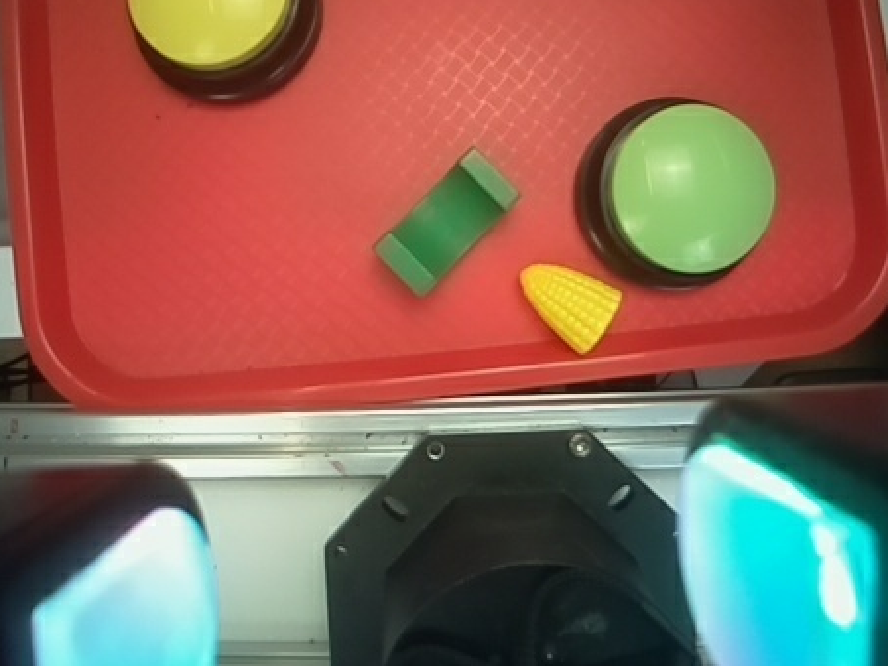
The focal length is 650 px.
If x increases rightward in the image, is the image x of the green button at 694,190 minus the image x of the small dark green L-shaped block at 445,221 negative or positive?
positive

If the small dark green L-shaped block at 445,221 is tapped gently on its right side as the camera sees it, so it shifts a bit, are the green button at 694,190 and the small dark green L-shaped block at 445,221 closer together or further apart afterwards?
further apart

